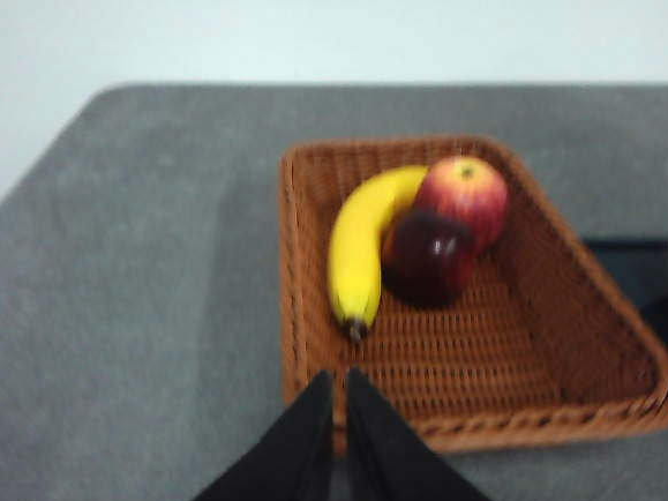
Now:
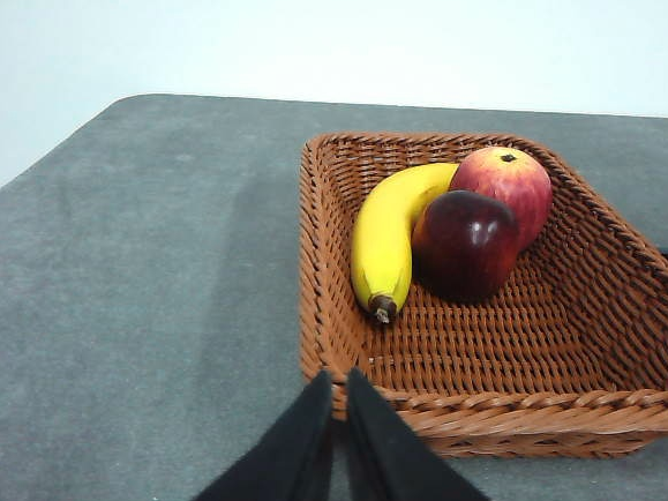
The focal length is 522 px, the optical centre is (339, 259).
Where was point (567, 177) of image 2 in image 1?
[522, 185]
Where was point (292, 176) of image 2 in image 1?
[271, 174]
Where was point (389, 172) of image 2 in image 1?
[362, 179]
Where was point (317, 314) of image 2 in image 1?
[295, 347]
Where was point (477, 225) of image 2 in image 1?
[437, 247]
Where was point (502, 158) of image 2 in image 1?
[462, 173]
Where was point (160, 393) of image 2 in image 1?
[165, 410]
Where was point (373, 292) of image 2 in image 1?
[346, 313]
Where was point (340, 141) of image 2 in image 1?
[315, 150]
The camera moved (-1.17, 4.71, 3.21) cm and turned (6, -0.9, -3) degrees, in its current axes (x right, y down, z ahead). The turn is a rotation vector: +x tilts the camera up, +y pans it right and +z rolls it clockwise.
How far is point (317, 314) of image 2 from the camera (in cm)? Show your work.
Same point in image 1: (295, 347)
Lens distortion: small
Corrected for the turn = (295, 347) rotated by (-6, 0.9, 3) degrees = (296, 402)
Disparity in y = 402 - 314 = 88 px
Pixels from centre = 402 - 259 = 143 px
Depth = (focal length × move down - pixels from centre × move ahead) / disparity = (522 × 4.71 - 143 × 3.21) / 88 = (2458.62 - 459.03) / 88 = 1999.59 / 88 = 22.7 cm
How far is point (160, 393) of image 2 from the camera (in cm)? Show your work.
Same point in image 1: (165, 410)
Lens distortion: small
Corrected for the turn = (165, 410) rotated by (-6, 0.9, 3) degrees = (159, 461)
Disparity in y = 461 - 393 = 68 px
Pixels from centre = 461 - 259 = 202 px
Depth = (focal length × move down - pixels from centre × move ahead) / disparity = (522 × 4.71 - 202 × 3.21) / 68 = (2458.62 - 648.42) / 68 = 1810.2 / 68 = 26.6 cm
